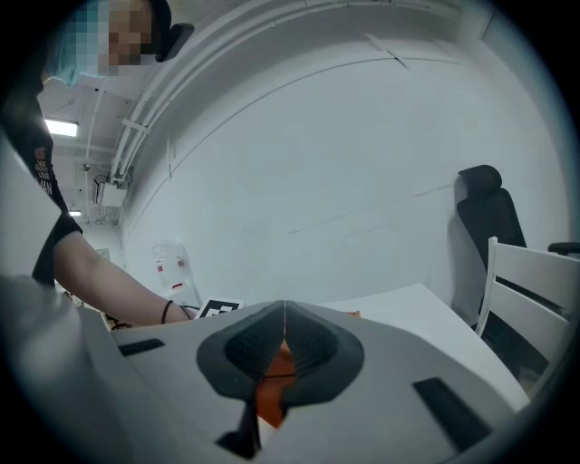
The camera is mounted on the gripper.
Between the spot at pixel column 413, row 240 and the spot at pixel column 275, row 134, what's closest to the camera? In the depth comparison of the spot at pixel column 413, row 240 and the spot at pixel column 275, row 134, the closer one is the spot at pixel column 413, row 240.
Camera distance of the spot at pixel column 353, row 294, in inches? The camera sees the spot at pixel column 353, row 294 at a depth of 26.3 inches.
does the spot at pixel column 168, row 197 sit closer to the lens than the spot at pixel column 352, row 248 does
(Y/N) N.
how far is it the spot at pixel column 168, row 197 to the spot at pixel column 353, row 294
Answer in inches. The estimated distance from the spot at pixel column 353, row 294 to the spot at pixel column 168, row 197 is 76.2 inches.
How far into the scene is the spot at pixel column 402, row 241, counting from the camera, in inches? The spot at pixel column 402, row 241 is at a depth of 22.8 inches.
